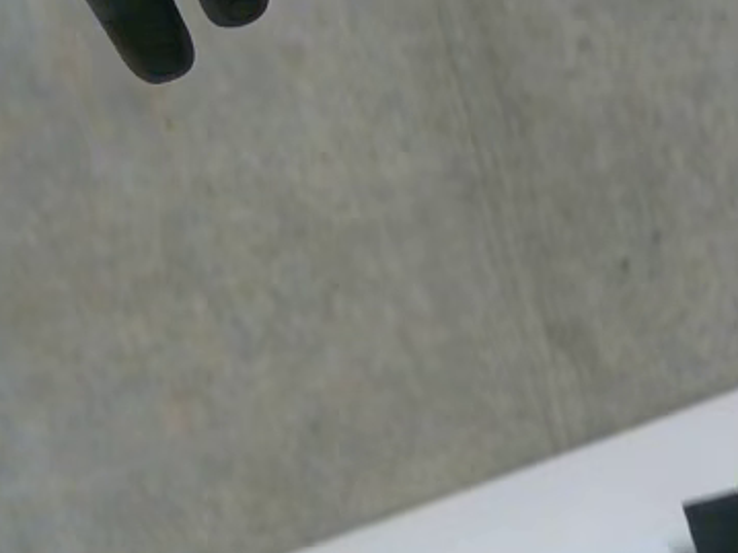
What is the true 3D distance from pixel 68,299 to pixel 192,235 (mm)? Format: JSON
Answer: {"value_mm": 107}
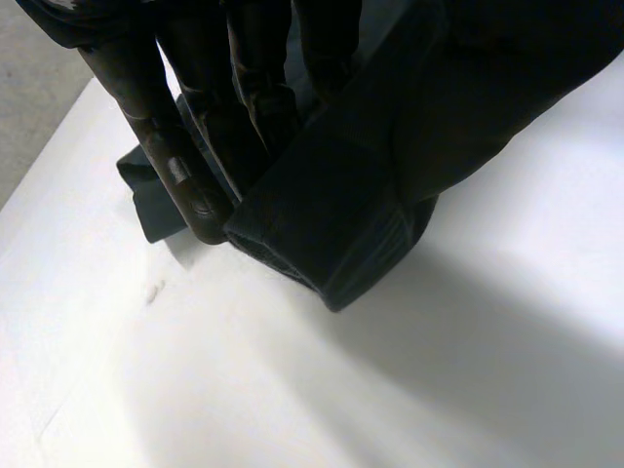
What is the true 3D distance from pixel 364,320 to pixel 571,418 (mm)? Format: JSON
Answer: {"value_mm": 108}
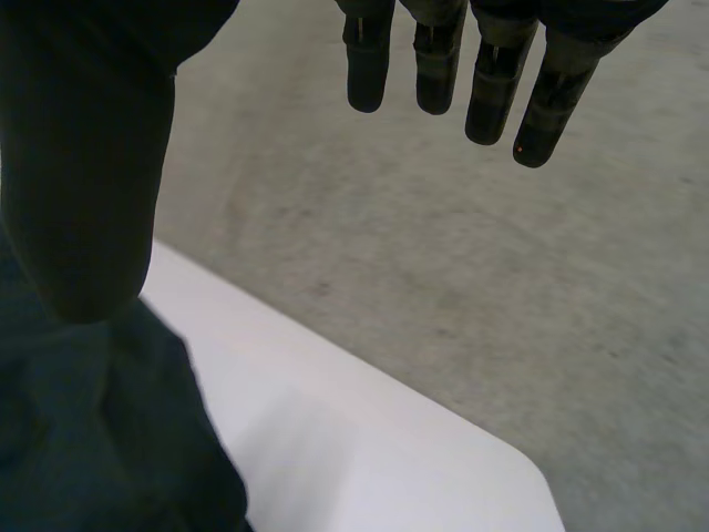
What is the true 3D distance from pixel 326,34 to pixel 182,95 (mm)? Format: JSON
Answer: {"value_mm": 249}
